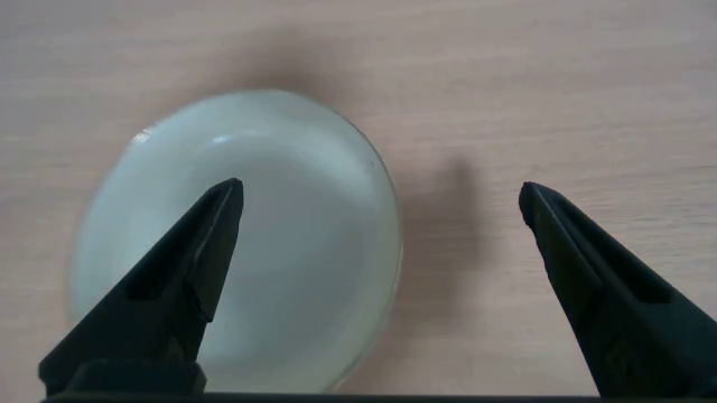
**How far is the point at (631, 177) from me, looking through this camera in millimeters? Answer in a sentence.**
The estimated depth of the point at (631, 177) from the camera is 149 millimetres.

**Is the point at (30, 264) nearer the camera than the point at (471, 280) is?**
No

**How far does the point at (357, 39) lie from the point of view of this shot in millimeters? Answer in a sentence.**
The point at (357, 39) is at a depth of 205 millimetres.

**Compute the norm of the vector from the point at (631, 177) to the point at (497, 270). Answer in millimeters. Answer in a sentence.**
The straight-line distance between the point at (631, 177) and the point at (497, 270) is 68 millimetres.

